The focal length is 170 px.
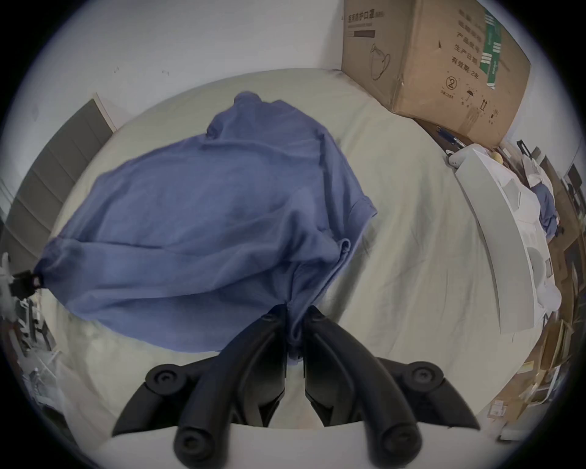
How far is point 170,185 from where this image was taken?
203 millimetres

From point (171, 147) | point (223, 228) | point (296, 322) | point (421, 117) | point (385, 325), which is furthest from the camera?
point (421, 117)

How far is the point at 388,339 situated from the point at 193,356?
0.557ft

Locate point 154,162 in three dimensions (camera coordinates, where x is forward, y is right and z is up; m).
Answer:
(0.235, -0.253, 0.132)

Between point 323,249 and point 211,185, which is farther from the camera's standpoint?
point 211,185

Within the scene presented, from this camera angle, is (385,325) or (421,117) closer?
(385,325)

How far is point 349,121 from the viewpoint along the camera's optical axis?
0.266 metres

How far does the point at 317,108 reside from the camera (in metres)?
0.298

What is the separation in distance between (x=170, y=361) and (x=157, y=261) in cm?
10.4

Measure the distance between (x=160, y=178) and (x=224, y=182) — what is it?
12.8cm

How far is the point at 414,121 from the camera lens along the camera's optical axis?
297 mm

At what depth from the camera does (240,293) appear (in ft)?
0.444

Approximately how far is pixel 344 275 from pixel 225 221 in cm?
12.7

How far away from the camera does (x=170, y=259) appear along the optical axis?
15.0cm

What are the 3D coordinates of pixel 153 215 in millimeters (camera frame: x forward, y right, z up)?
(180, -182, 25)

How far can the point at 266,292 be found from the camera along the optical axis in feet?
0.436

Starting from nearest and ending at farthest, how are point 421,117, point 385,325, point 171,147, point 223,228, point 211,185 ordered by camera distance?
1. point 385,325
2. point 223,228
3. point 211,185
4. point 171,147
5. point 421,117

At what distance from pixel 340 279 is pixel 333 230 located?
0.045 m

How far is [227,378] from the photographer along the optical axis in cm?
4.4

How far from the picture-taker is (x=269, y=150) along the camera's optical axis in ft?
0.681

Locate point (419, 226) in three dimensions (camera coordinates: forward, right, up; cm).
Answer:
(16.1, 14.1, 1.0)

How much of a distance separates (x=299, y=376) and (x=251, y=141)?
271 millimetres

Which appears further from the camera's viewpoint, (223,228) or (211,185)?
(211,185)
